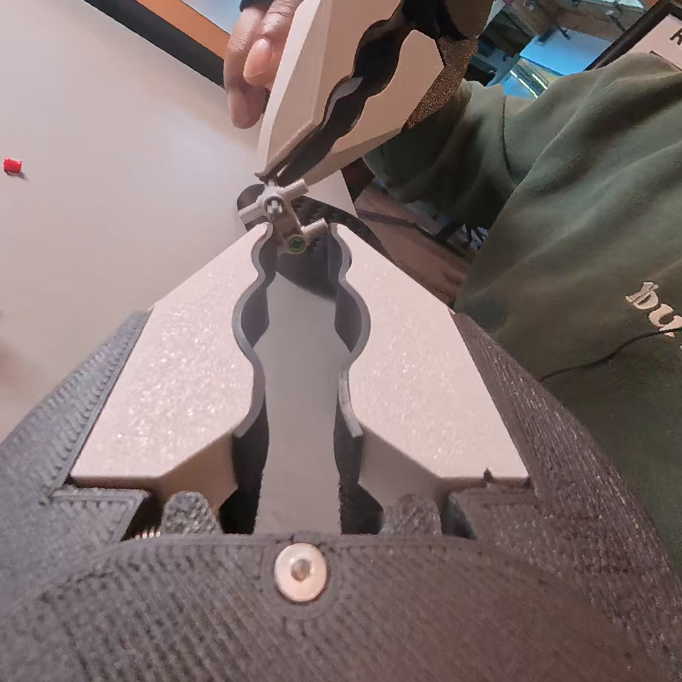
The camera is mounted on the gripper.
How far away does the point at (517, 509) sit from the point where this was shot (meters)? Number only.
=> 0.067
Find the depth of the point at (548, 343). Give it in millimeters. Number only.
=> 276
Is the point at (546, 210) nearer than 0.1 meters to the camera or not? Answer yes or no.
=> No.
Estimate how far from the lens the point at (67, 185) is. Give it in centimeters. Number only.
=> 25.0
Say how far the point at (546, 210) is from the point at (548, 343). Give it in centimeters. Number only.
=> 12.1
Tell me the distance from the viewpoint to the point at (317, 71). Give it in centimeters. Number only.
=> 13.7
